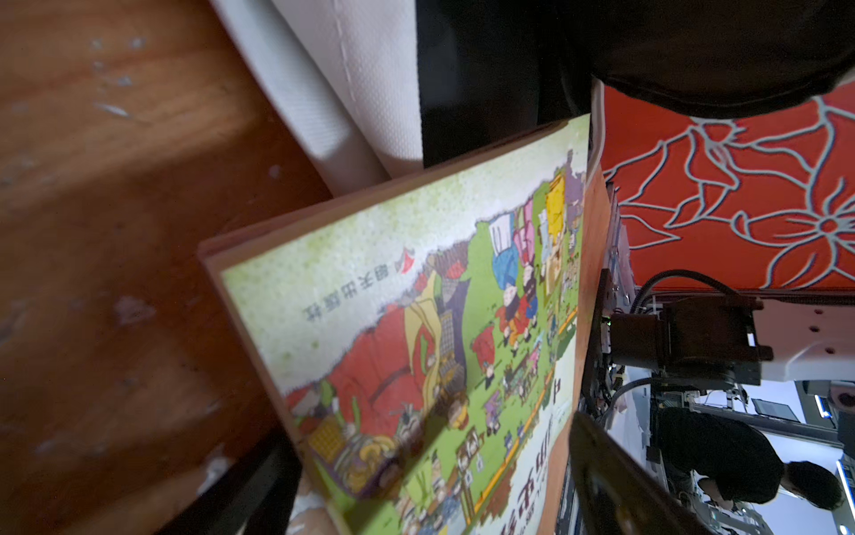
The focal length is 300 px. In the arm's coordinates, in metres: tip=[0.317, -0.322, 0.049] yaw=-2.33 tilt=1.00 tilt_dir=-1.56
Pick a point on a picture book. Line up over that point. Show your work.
Picture book: pixel (402, 298)
Going straight down, the gripper lands at: (422, 427)
Gap right in the picture ≈ -0.017 m
Gap up in the picture ≈ 0.038 m
Picture right, in the arm's axes = (cos(yaw), sin(yaw)) = (cos(-2.33), sin(-2.33)) = (-0.688, -0.725)
Picture up, in the arm's axes = (-sin(yaw), cos(yaw)) = (0.725, -0.688)
Move = gap right × picture right + gap up × picture up = -0.017 × (-0.688, -0.725) + 0.038 × (0.725, -0.688) = (0.039, -0.014) m
Target = tip + move = (0.317, -0.322) + (0.039, -0.014) = (0.356, -0.336) m
Length of the move = √(0.039² + (-0.014)²) = 0.041 m
Already lined up (within 0.02 m)? 0.041 ≥ 0.02, so no
